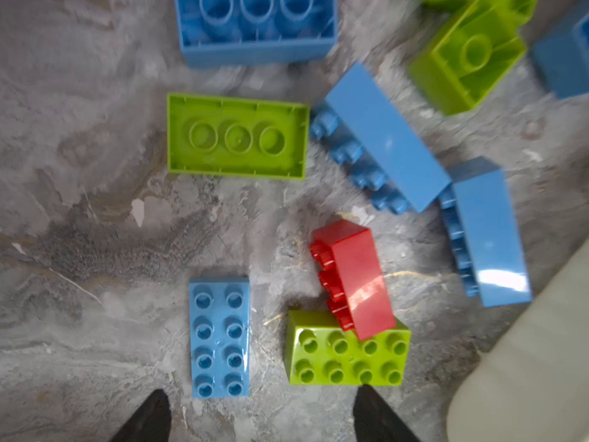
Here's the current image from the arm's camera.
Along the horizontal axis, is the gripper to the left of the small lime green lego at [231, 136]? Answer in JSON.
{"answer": false}

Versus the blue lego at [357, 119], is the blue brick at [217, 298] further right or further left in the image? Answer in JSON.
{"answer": "left"}

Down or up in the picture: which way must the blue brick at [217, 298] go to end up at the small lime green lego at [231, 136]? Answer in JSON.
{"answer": "up"}

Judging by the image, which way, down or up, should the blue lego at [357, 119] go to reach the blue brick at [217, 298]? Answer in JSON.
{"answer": "down"}

